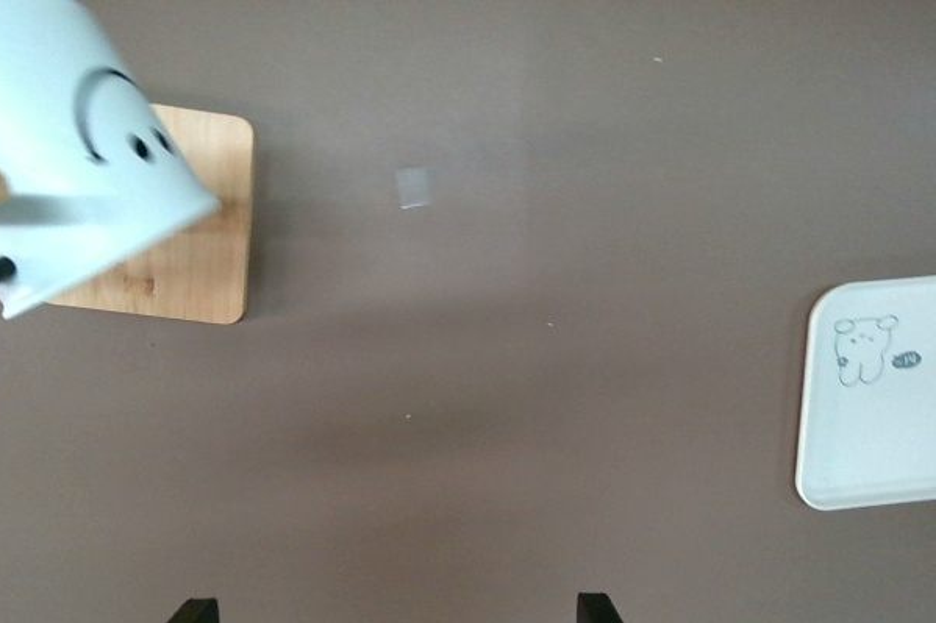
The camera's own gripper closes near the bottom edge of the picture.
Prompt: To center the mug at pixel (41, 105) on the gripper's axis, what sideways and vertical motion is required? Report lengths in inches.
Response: 4.5 inches to the left, 5.8 inches up.

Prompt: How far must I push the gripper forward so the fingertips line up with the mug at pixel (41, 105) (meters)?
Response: ~0.037 meters.

